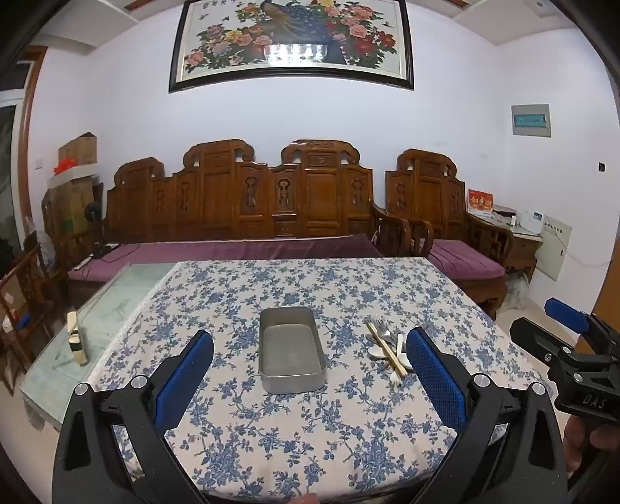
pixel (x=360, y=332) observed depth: 55.5 centimeters
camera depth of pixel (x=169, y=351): 46.1 centimeters
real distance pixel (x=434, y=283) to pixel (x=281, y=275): 54.7 centimeters
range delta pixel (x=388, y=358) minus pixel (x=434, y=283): -30.9 centimeters
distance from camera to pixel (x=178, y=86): 119.3 centimeters
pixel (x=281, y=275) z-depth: 82.1 centimeters
